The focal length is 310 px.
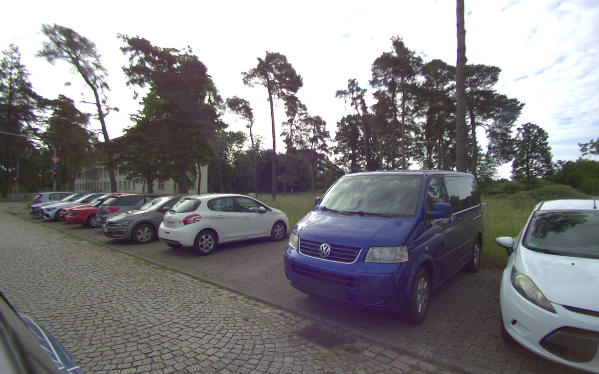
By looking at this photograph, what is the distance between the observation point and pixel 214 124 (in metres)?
29.3

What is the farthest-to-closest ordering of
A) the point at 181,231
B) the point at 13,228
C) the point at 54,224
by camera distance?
1. the point at 54,224
2. the point at 13,228
3. the point at 181,231

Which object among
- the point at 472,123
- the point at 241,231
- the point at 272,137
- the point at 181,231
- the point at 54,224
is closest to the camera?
the point at 181,231

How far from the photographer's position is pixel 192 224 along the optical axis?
24.5 feet

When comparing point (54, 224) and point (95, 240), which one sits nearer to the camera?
point (95, 240)

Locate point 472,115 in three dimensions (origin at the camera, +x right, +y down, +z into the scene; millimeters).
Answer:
(24237, -9322, 42472)

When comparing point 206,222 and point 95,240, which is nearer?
point 206,222

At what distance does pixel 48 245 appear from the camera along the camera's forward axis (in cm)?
863

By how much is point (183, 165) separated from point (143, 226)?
17.3 m

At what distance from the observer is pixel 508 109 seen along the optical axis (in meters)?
37.2

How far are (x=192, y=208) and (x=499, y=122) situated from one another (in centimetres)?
4723

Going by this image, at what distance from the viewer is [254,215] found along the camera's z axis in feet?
28.9

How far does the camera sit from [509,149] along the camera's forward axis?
38.8 meters

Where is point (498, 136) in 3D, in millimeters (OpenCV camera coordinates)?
(26600, -6321, 40593)

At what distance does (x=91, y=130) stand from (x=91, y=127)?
1116mm

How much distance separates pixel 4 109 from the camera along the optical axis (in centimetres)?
4802

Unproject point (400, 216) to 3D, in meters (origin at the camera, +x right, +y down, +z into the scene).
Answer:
(1.32, 0.37, 3.88)

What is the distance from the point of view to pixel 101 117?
1422 inches

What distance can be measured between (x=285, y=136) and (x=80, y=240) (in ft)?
189

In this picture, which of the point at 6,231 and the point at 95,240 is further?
the point at 6,231

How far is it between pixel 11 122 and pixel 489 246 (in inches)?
2533

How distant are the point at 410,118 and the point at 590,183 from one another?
7311 cm

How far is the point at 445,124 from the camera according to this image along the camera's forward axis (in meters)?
42.3
